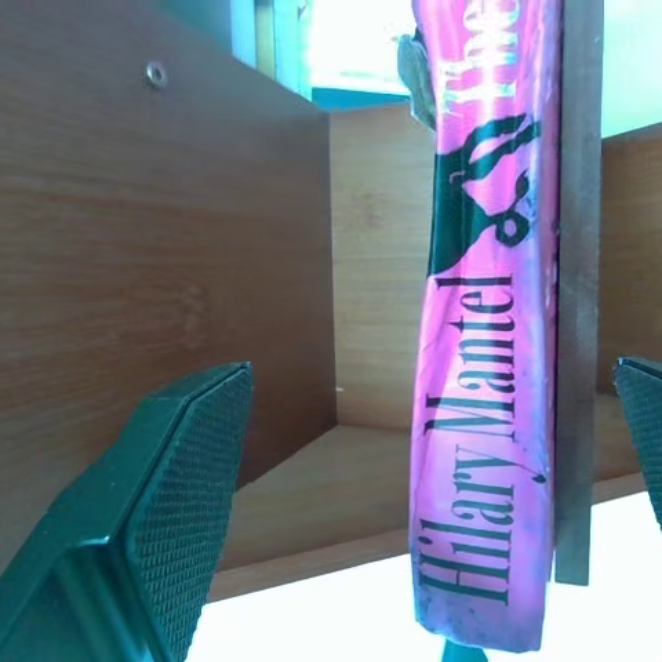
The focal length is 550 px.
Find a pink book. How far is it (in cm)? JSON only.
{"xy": [487, 413], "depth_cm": 9.6}
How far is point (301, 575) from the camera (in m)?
0.155
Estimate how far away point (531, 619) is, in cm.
9.7
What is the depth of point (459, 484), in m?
0.098
